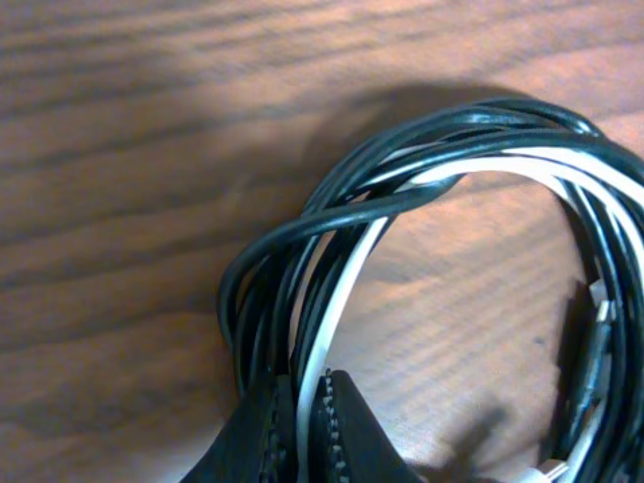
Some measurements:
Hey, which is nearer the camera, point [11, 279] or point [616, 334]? Point [11, 279].
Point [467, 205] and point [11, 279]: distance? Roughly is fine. 5 in.
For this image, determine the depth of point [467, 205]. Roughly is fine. 5 in.
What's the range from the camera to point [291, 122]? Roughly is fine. 5 in.
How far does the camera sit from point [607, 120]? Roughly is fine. 6 in.
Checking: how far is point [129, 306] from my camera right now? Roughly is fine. 4 in.
